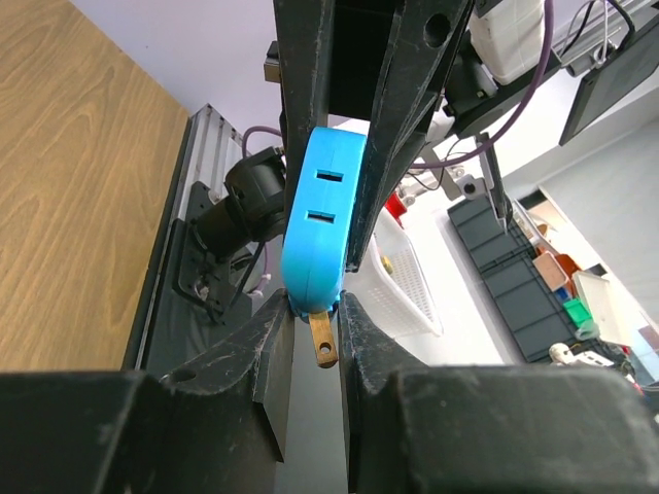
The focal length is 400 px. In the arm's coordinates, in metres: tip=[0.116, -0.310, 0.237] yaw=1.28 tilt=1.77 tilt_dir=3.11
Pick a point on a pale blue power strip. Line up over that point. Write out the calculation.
Pale blue power strip: at (321, 213)
Spot straight below the gripper: left of the image
Offset right in the image ≈ -0.032 m (measured in the arm's xy plane; from this camera angle, the point appears right of the landing spot)
Offset up in the image ≈ -0.021 m
Image right, in the arm's axes = (cos(yaw), sin(yaw)) = (cos(1.28), sin(1.28)) = (0.287, 0.958)
Image up, in the arm's axes = (-sin(yaw), cos(yaw)) = (-0.958, 0.287)
Move = offset right * image right + offset up * image up = -0.032 * (0.287, 0.958) + (-0.021) * (-0.958, 0.287) = (0.011, -0.037) m
Goal = tip + move = (0.116, -0.310) + (0.011, -0.037) = (0.127, -0.347) m
Distance to move = sqrt(0.011^2 + (-0.037)^2) = 0.039 m
Lined up to begin with (within 0.02 m)? 0.039 >= 0.02, so no
